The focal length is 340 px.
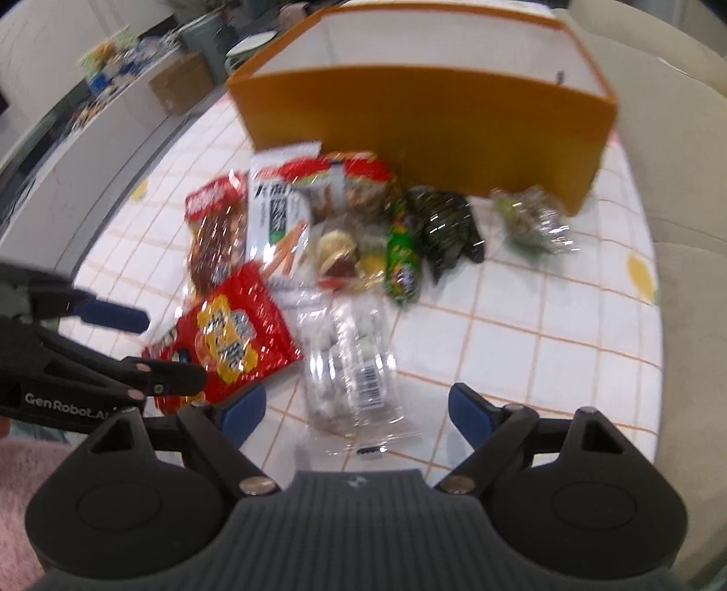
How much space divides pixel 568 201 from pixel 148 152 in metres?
1.63

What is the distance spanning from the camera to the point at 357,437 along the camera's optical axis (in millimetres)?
200

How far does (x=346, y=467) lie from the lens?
194 millimetres

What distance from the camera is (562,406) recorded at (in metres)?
0.18

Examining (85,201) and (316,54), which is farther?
(85,201)

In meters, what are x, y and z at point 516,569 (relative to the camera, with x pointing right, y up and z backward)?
(0.022, -0.037, -0.033)

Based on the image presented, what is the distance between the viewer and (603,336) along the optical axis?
0.19m

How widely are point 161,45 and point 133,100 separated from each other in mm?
444

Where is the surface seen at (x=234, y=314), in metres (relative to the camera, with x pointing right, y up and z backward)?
(-0.085, -0.005, -0.224)

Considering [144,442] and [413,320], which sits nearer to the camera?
[144,442]

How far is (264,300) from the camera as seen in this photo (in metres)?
0.23

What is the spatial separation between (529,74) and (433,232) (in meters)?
0.27

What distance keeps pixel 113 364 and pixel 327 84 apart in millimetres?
211

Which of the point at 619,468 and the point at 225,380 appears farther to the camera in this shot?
the point at 225,380

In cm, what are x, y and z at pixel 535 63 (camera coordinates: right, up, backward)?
(20.0, 27.5, -27.1)

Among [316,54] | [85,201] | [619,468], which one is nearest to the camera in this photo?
[619,468]

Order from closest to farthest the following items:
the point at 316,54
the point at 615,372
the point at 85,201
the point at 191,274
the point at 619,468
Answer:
the point at 619,468
the point at 615,372
the point at 191,274
the point at 316,54
the point at 85,201

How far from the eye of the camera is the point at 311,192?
22.0 centimetres

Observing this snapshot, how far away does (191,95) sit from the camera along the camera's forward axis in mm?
1299

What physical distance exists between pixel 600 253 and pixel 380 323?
18.7 cm

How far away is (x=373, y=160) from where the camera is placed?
0.23 metres

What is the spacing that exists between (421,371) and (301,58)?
14.16 inches

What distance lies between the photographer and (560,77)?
0.24 meters
